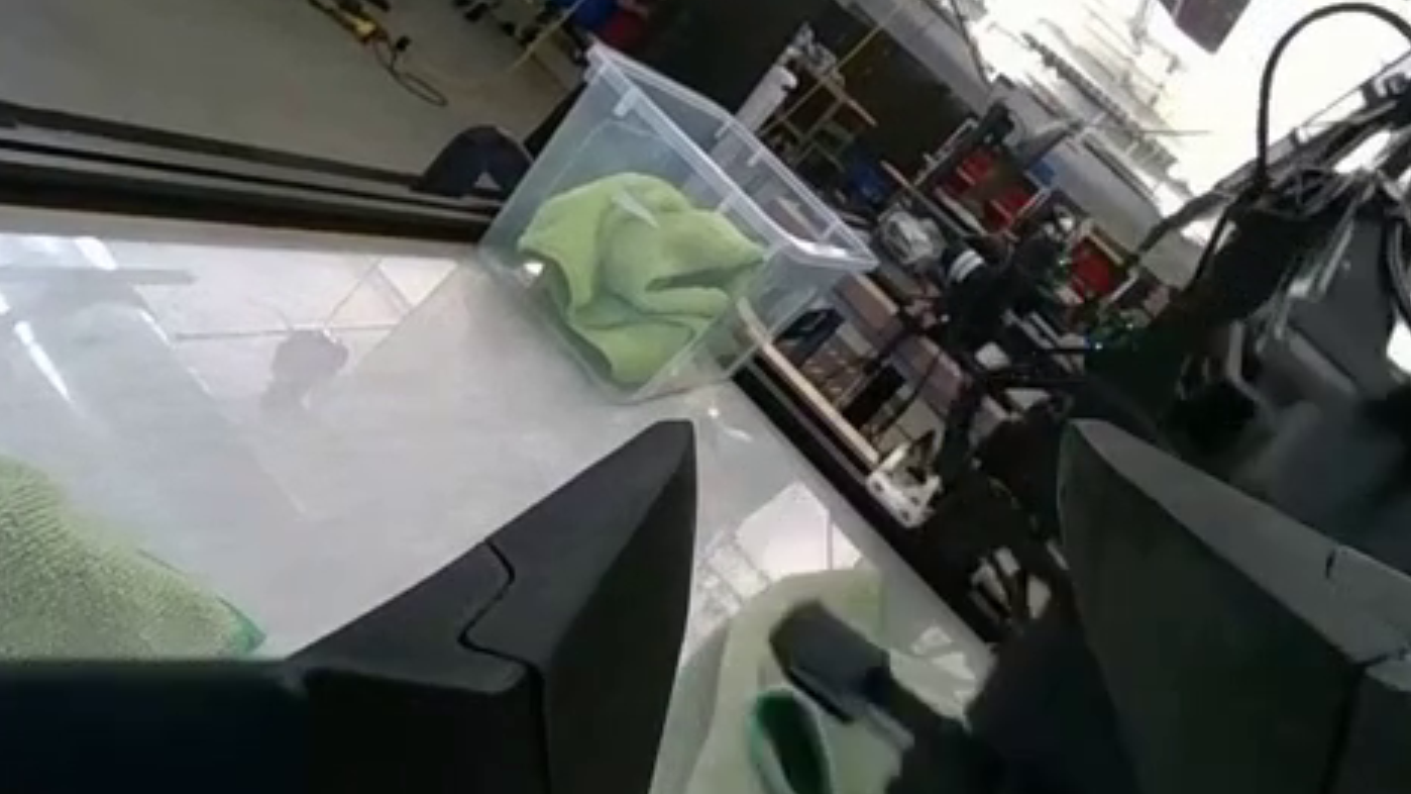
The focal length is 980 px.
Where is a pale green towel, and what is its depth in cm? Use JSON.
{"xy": [655, 262], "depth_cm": 60.4}
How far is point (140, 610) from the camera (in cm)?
27.0
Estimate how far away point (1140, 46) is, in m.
4.704
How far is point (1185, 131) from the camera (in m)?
4.698
